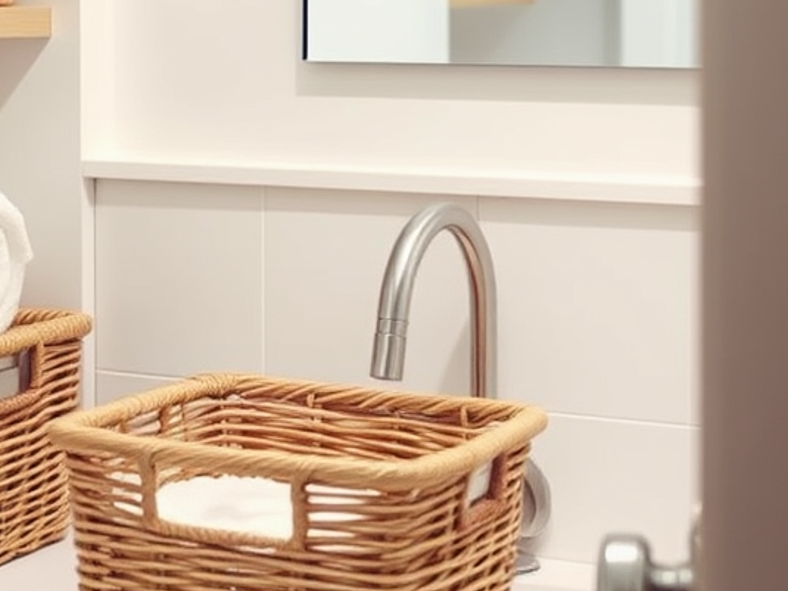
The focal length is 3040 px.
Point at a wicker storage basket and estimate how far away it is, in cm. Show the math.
Position in the image: (342, 554)
Edge pixels: (74, 532), (517, 537)
Span in pixels = √((517 - 74)² + (537 - 532)²) = 443 px
Physical span ≈ 28.7 cm
Depth = focal length × physical span / span in pixels = 3040 × 28.7 / 443 = 196.9 cm
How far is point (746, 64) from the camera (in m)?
1.237
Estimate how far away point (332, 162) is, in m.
2.344
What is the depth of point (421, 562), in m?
1.942
